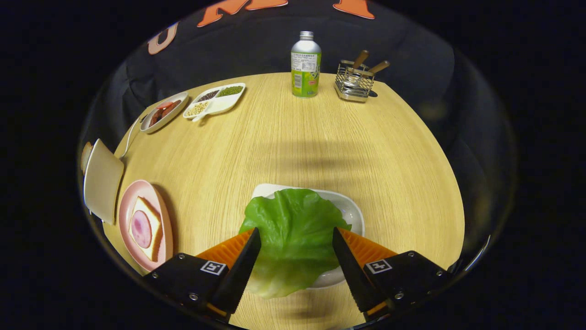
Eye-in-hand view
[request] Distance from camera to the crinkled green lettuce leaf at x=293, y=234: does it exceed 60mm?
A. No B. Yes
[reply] B
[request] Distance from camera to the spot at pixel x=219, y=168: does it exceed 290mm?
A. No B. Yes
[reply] A
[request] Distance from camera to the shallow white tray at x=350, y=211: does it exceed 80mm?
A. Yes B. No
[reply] A
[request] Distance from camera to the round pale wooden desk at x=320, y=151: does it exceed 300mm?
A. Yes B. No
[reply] B
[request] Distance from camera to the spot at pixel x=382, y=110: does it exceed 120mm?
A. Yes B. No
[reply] A
